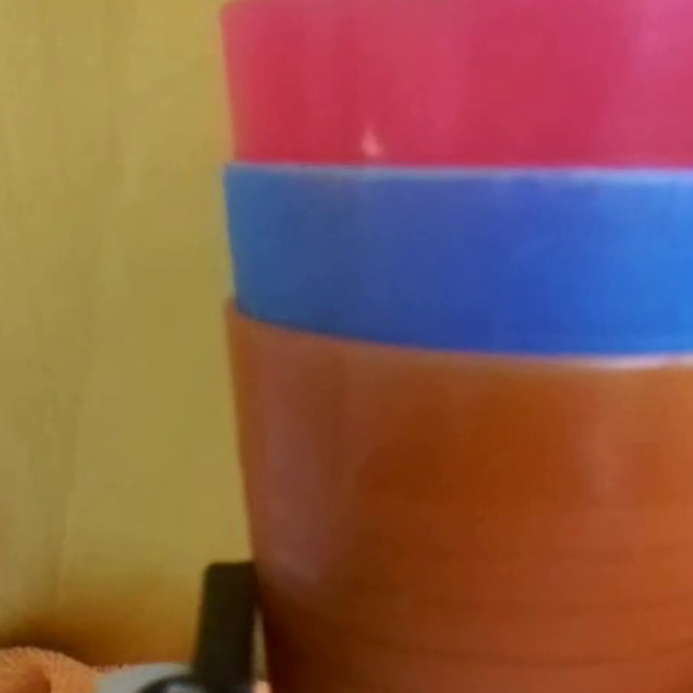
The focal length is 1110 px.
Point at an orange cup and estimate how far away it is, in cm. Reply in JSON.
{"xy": [516, 501], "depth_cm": 11.4}
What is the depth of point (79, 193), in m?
0.231
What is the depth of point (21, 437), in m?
0.276
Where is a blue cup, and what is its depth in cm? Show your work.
Location: (522, 263)
Endpoints: (535, 353), (536, 170)
Span in the image = sqrt((536 - 535)**2 + (353 - 170)**2) = 183 px
True span ~ 1.7 cm
Distance = focal length * true span / span in the image = 1110 * 1.7 / 183 = 10.3 cm
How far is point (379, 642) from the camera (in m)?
0.129
